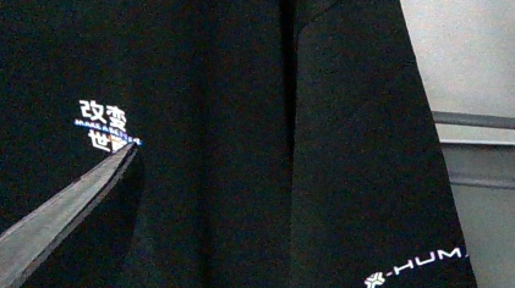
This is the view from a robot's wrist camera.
left or right: which way must the sleeve seen at (416, 267) shift to be centred horizontally in the frame?

left

Which vertical image direction gets the gripper out of the way of the sleeve seen at (416, 267)?

up

